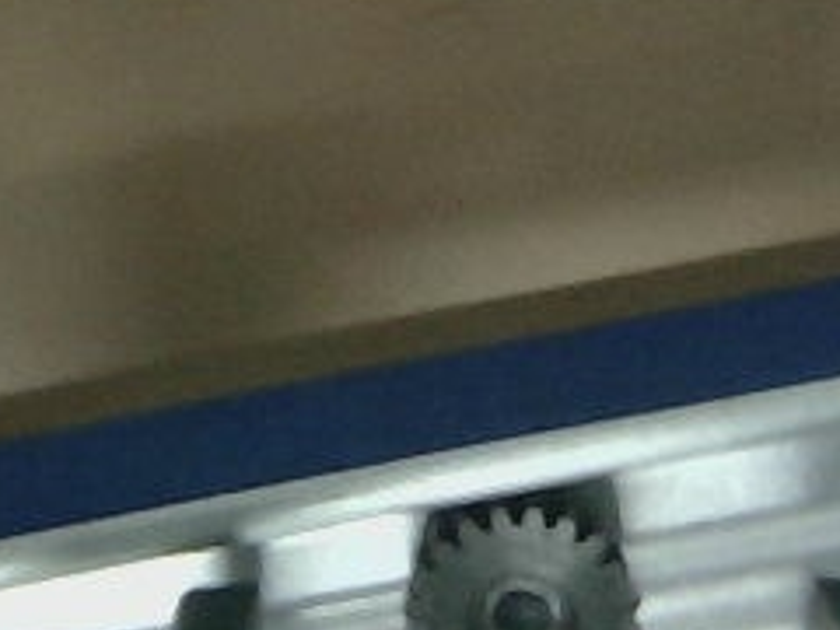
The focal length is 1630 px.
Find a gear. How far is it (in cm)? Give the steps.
Pixel: (519, 596)
Edge pixels: (407, 626), (638, 626)
Size in pixels = 638 - 407 = 231 px
True size ~ 2.0 cm
Depth = focal length * true size / size in pixels = 1630 * 2.0 / 231 = 14.1 cm
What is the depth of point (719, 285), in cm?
15.6
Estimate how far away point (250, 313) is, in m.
0.156
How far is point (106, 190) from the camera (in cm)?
15.5
